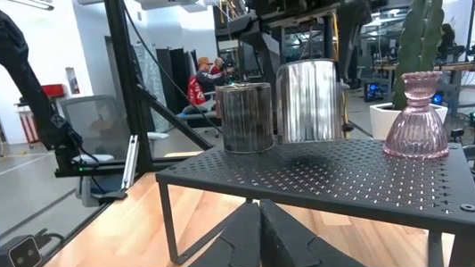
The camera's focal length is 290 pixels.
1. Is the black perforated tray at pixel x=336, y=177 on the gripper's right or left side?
right
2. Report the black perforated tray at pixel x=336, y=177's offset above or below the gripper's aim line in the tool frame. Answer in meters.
down by 0.062 m
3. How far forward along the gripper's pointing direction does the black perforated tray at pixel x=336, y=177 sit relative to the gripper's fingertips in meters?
0.176 m
